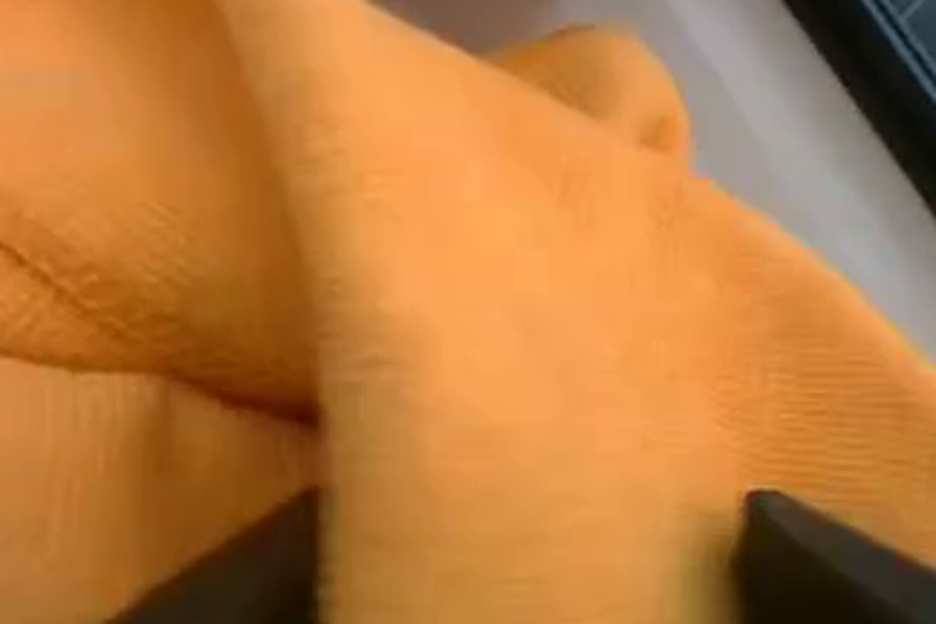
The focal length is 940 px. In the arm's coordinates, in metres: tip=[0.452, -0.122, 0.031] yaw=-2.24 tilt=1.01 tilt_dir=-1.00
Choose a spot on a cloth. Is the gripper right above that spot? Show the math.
Cloth: at (229, 249)
Going straight down, the gripper lands at: (551, 516)
Offset right in the image ≈ -0.041 m
Offset up in the image ≈ 0.023 m
Image right, in the arm's axes = (cos(yaw), sin(yaw)) = (cos(-2.24), sin(-2.24)) = (-0.620, -0.784)
Image up, in the arm's axes = (-sin(yaw), cos(yaw)) = (0.784, -0.620)
Move = offset right × image right + offset up × image up = -0.041 × (-0.620, -0.784) + 0.023 × (0.784, -0.620) = (0.043, 0.018) m
New position = tip + move = (0.452, -0.122) + (0.043, 0.018) = (0.495, -0.104) m
Distance to move = √(0.043² + 0.018²) = 0.047 m
Lined up (within 0.02 m)? 0.047 ≥ 0.02, so no
